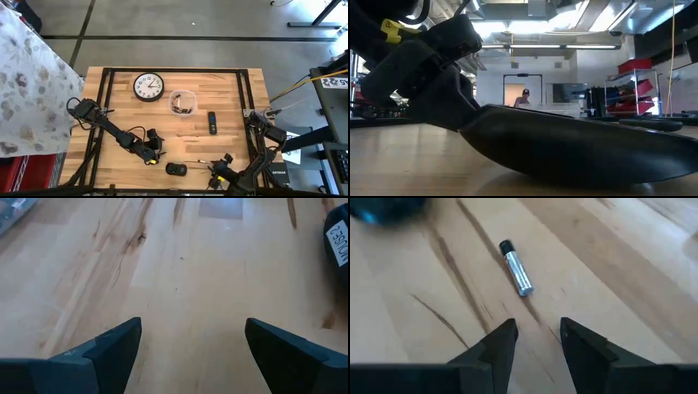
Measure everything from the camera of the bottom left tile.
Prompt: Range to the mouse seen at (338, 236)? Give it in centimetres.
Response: 12.4

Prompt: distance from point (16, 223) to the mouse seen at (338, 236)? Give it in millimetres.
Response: 289

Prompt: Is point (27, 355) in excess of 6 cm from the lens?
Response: Yes.

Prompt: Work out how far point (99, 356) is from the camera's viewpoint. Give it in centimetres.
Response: 6.6

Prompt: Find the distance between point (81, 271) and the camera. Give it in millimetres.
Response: 146

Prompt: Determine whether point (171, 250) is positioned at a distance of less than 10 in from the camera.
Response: Yes.

